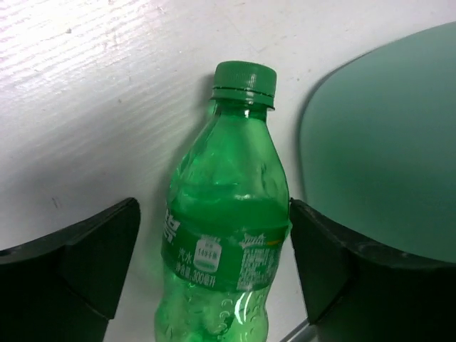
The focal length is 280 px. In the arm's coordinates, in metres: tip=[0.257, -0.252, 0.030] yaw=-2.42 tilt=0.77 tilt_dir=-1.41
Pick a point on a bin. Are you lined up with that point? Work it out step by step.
Bin: pixel (377, 142)
Spot straight below the gripper: (212, 205)
Offset right in the picture ≈ 0.062 m
Offset up in the picture ≈ 0.036 m
Picture right, in the arm's axes = (cos(yaw), sin(yaw)) = (cos(-2.42), sin(-2.42)) = (-0.751, -0.661)
Picture up, in the arm's axes = (-sin(yaw), cos(yaw)) = (0.661, -0.751)
Move = offset right × picture right + offset up × picture up = 0.062 × (-0.751, -0.661) + 0.036 × (0.661, -0.751) = (-0.023, -0.068) m
New position = tip + move = (0.257, -0.252) + (-0.023, -0.068) = (0.234, -0.320) m
Distance to move = √((-0.023)² + (-0.068)²) = 0.072 m
Lined up (within 0.02 m)? 0.072 ≥ 0.02, so no
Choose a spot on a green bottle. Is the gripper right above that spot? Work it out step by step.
Green bottle: pixel (226, 214)
Spot straight below the gripper: (212, 205)
Offset right in the picture ≈ -0.008 m (measured parallel to the ground, though from here the point appears right of the landing spot)
Offset up in the picture ≈ 0.010 m (measured parallel to the ground, though from here the point appears below the landing spot)
Picture right, in the arm's axes = (cos(yaw), sin(yaw)) = (cos(-2.42), sin(-2.42)) = (-0.751, -0.661)
Picture up, in the arm's axes = (-sin(yaw), cos(yaw)) = (0.661, -0.751)
Move = offset right × picture right + offset up × picture up = -0.008 × (-0.751, -0.661) + 0.010 × (0.661, -0.751) = (0.013, -0.002) m
New position = tip + move = (0.257, -0.252) + (0.013, -0.002) = (0.270, -0.254) m
Distance to move = √(0.013² + (-0.002)²) = 0.013 m
Lined up (within 0.02 m)? 0.013 < 0.02, so yes
